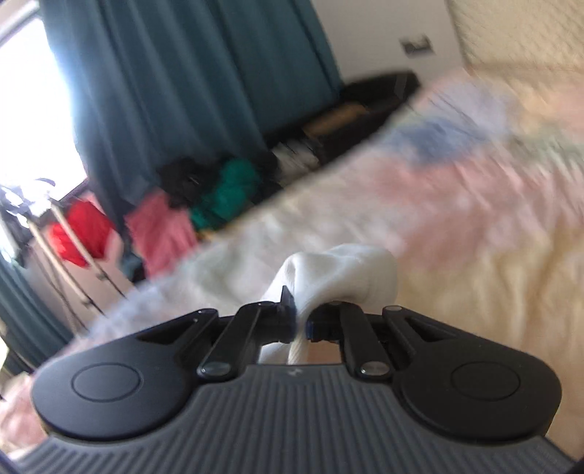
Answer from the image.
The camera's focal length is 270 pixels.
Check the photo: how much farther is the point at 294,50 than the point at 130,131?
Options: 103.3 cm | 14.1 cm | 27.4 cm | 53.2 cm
27.4 cm
